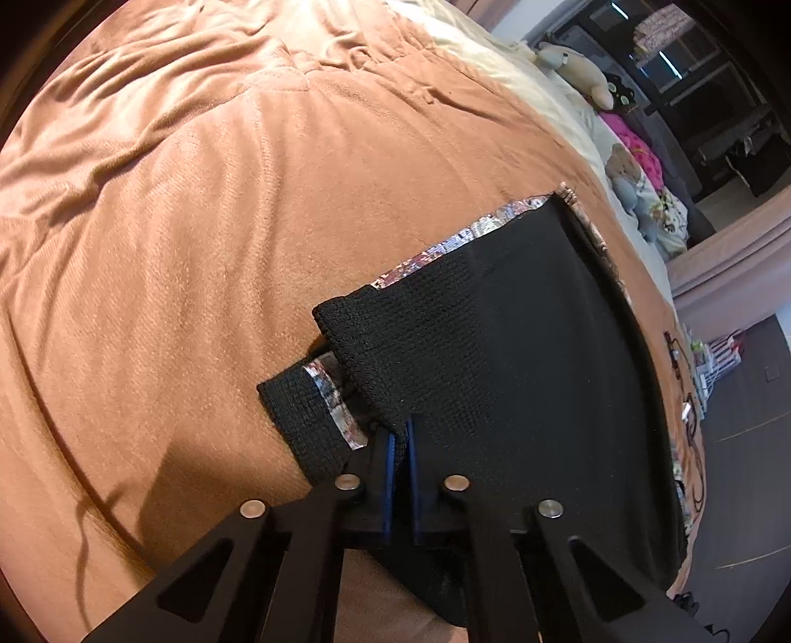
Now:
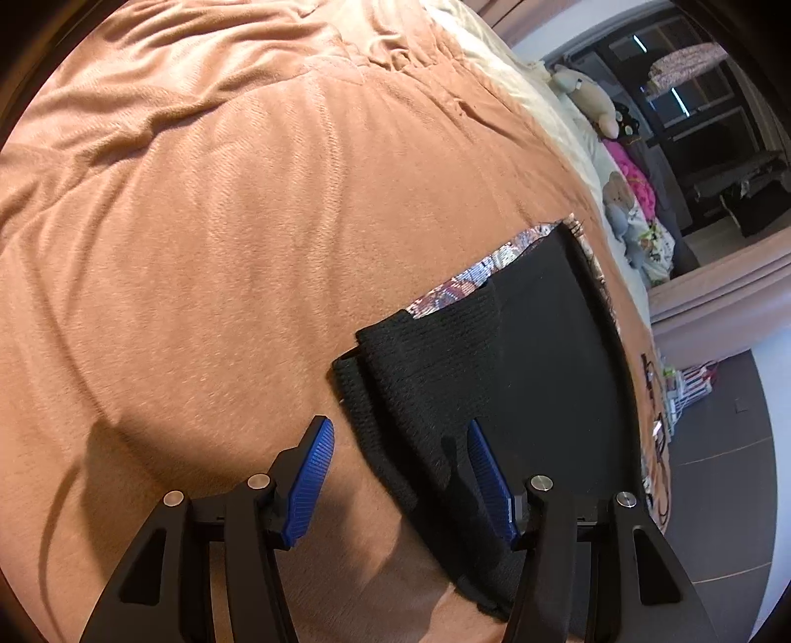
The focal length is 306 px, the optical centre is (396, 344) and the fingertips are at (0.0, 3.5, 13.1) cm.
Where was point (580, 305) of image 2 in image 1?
[583, 278]
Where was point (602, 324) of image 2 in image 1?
[611, 297]
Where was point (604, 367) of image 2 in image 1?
[619, 344]
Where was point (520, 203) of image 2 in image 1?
[503, 184]
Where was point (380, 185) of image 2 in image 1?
[319, 191]
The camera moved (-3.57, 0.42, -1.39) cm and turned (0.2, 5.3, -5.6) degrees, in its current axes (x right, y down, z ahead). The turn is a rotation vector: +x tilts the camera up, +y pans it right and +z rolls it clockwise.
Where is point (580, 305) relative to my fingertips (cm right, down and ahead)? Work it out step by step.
In image 1: (583, 278)
Lens distortion: too large to triangulate
Depth: about 24.7 cm
Right of the camera: about 17.0 cm
Down from the camera: about -3.6 cm
From the fingertips = (right, down, depth) - fingertips = (17.0, -3.6, 24.7) - (0.0, 3.5, 13.1) = (17.0, -7.1, 11.6) cm
Between the fingers? no
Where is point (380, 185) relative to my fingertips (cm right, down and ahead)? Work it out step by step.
In image 1: (319, 191)
Lens distortion: significant, but it mostly cancels in the depth
Without the rotation = (319, 191) rotated by (-0.2, -5.3, 5.6) degrees = (304, 180)
Shift in x = 304 - 380 = -76 px
Pixels from centre = 304 - 396 = -92 px
Depth = (focal length * move right - pixels from centre * move ahead) / shift = (306 * (-3.57) - (-92) * (-1.39)) / (-76) = (-1092.42 - 127.88) / (-76) = -1220.3 / (-76) = 16.1 cm
Right of the camera: about -0.9 cm
Down from the camera: about -9.2 cm
From the fingertips = (right, down, depth) - fingertips = (-0.9, -9.2, 16.1) - (0.0, 3.5, 13.1) = (-0.9, -12.7, 3.0) cm
Between the fingers? no
